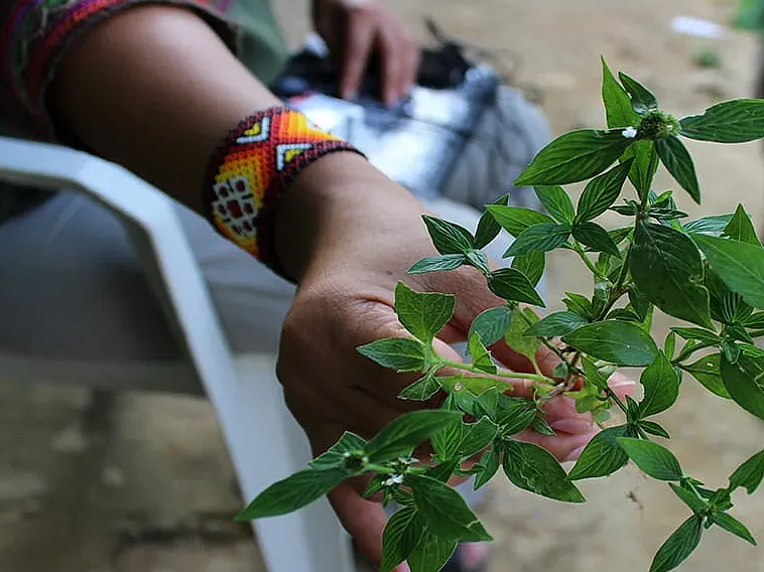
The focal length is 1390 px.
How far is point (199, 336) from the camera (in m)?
0.941
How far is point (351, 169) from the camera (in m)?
0.782
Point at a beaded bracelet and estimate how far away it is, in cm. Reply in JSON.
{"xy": [261, 175], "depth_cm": 78.6}
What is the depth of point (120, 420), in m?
1.445
